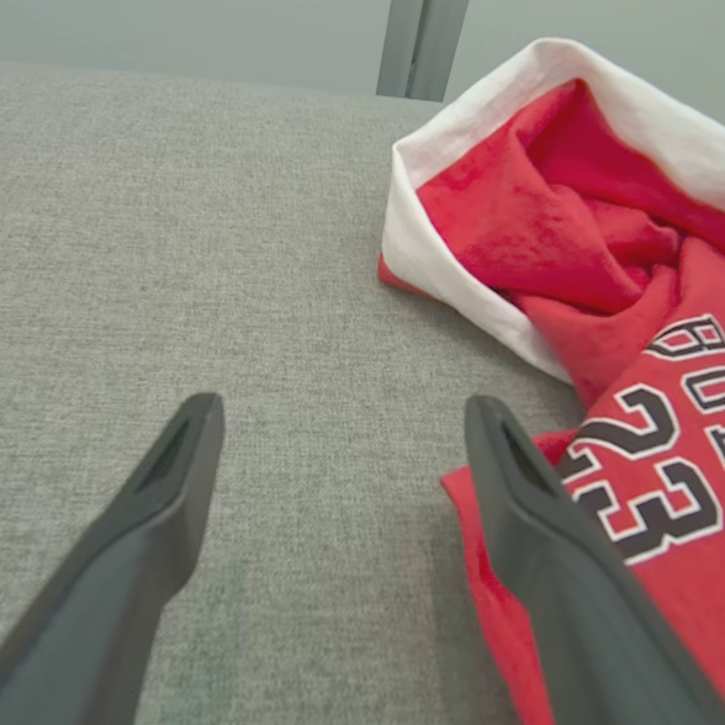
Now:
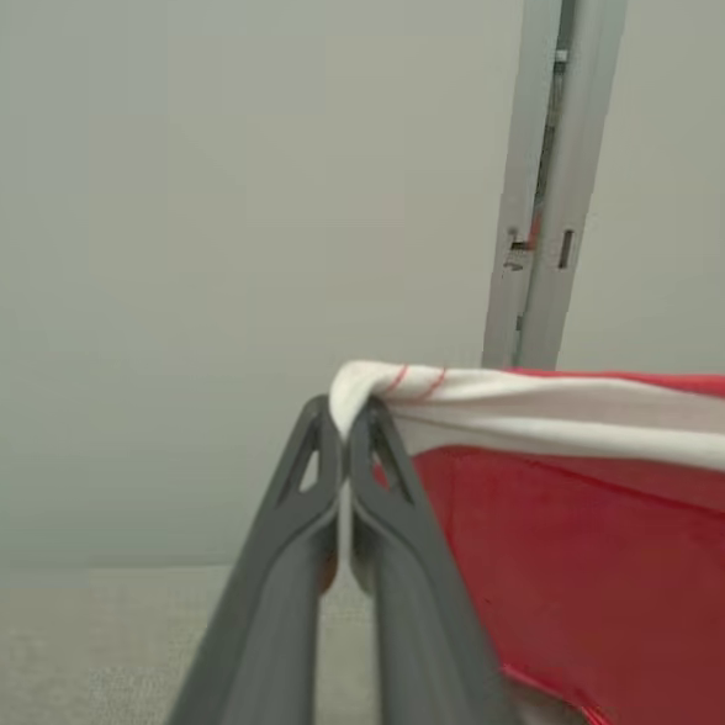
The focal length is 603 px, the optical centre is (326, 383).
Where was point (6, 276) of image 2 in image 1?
out of view
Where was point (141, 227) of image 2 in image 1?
out of view
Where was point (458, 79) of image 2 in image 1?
out of view
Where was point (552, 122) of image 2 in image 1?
out of view
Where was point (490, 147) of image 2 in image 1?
out of view
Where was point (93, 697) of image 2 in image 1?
out of view
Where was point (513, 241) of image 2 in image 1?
out of view
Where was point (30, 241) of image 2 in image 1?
out of view
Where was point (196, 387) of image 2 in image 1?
out of view
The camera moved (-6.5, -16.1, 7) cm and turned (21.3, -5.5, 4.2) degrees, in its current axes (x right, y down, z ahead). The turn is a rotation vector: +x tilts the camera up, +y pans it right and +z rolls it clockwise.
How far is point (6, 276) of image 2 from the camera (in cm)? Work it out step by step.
In image 1: out of view, so can't triangulate
Depth by eye ≈ 48.9 cm
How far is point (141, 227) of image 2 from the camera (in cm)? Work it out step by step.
In image 1: out of view, so can't triangulate
Depth by eye ≈ 48.3 cm
